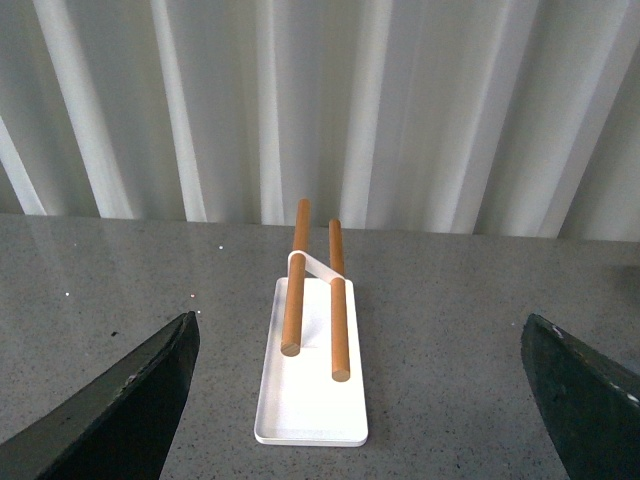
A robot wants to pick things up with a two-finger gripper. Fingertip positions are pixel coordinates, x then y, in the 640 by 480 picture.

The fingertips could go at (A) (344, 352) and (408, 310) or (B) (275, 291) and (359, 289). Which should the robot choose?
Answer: B

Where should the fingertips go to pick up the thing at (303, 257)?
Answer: [[280, 282], [346, 253]]

